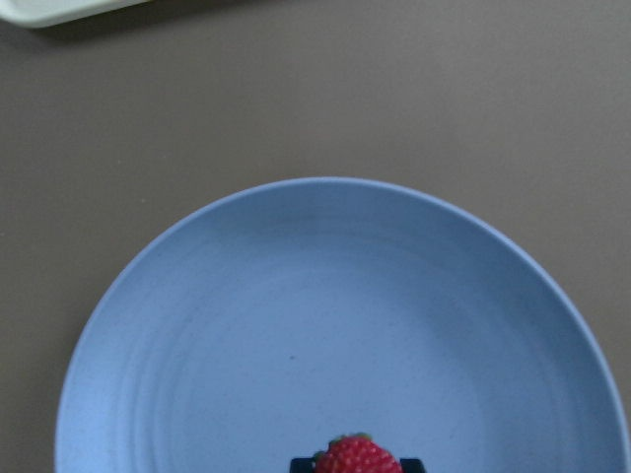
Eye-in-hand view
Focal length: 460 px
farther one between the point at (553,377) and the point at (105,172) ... the point at (105,172)
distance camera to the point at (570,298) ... 202 millimeters
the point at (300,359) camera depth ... 208 millimeters
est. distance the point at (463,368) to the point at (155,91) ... 198 millimeters
